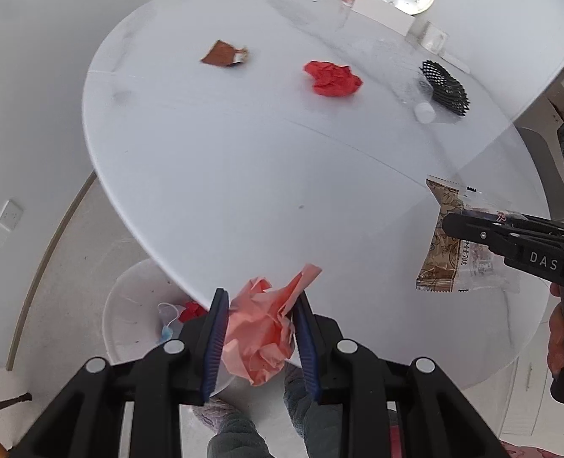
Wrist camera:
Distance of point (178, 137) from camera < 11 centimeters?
Nope.
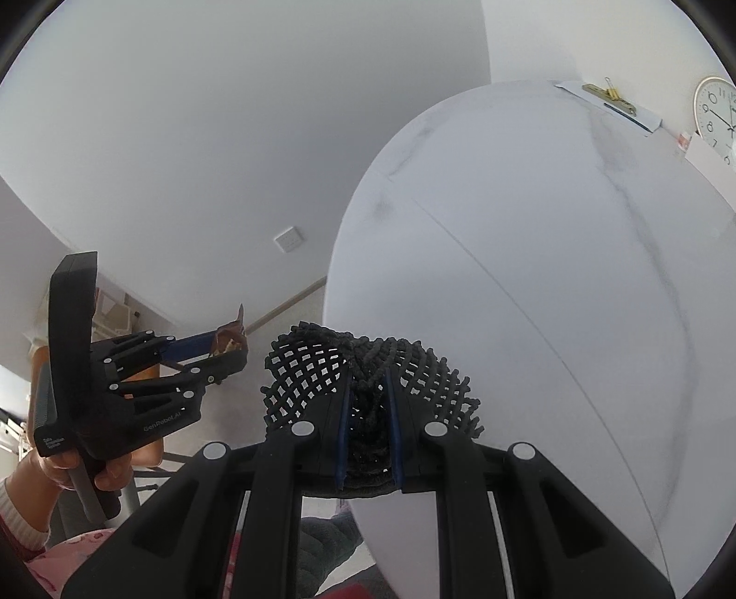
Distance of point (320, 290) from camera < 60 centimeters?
Nope.
